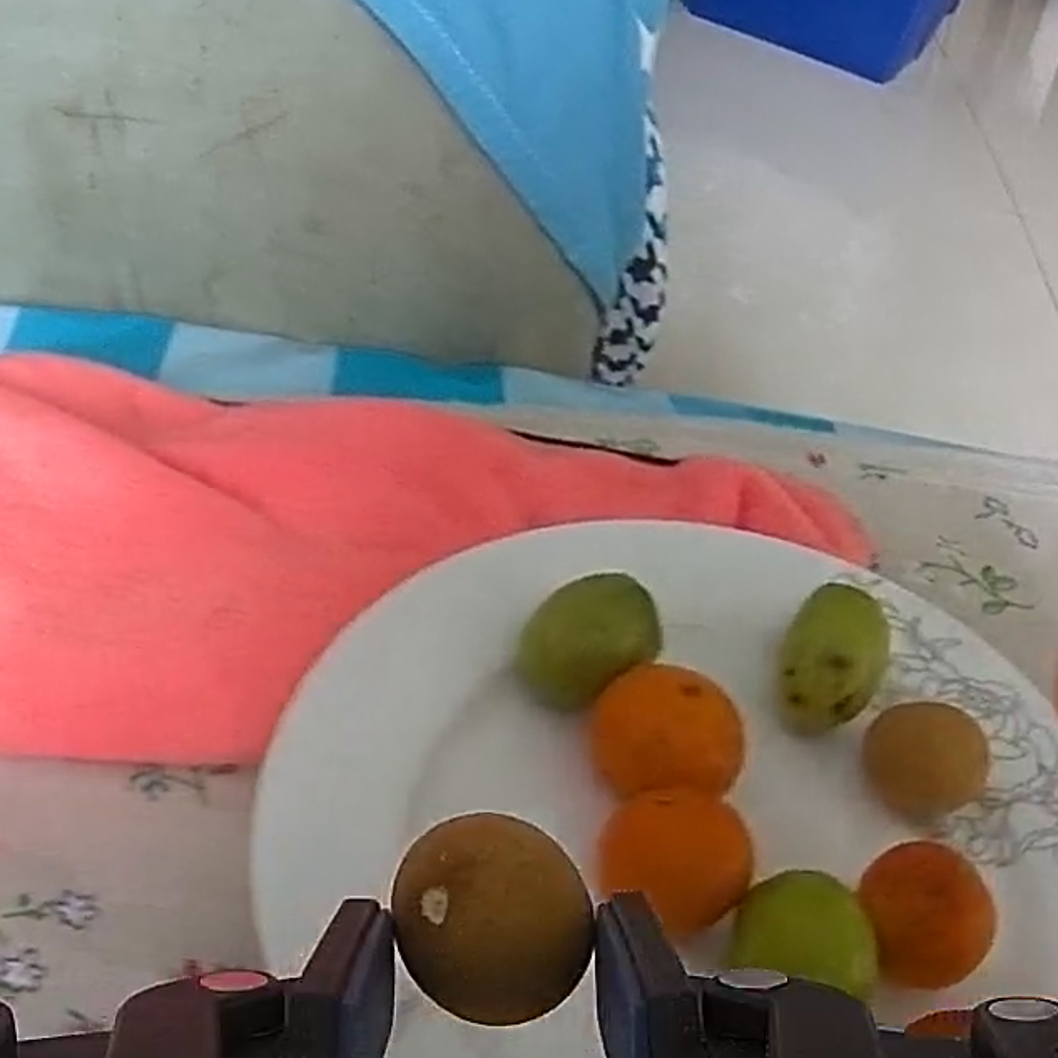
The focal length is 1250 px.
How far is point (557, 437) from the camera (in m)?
0.378
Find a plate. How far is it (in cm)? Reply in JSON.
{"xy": [415, 727], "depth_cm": 27.7}
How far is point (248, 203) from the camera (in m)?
0.384
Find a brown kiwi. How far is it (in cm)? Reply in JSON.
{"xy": [488, 901], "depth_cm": 14.2}
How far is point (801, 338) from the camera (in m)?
1.077
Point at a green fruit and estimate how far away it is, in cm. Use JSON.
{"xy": [600, 622], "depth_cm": 28.3}
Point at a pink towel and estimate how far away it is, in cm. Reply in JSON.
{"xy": [81, 562], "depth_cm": 27.7}
